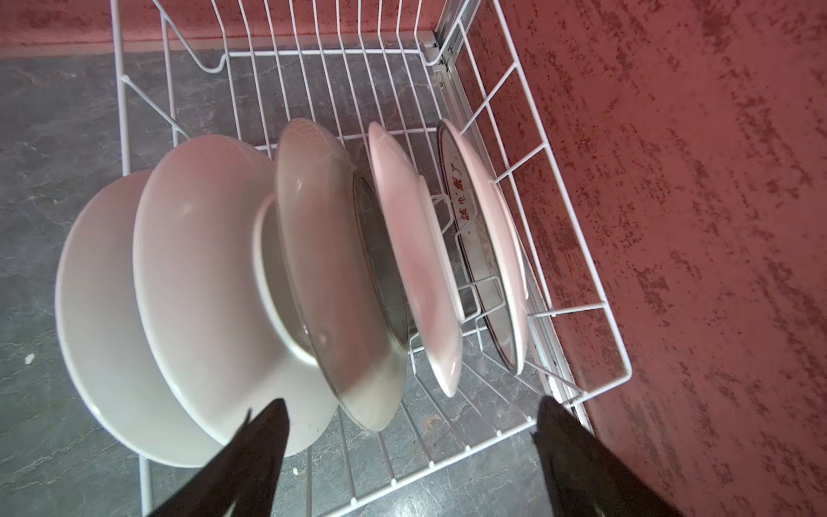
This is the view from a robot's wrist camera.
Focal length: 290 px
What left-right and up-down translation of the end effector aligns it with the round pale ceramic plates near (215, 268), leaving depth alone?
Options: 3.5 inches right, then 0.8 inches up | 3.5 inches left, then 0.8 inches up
3.5 inches left, then 0.8 inches up
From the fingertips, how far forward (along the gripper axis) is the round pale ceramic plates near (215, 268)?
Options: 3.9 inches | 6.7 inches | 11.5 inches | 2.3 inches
2.3 inches
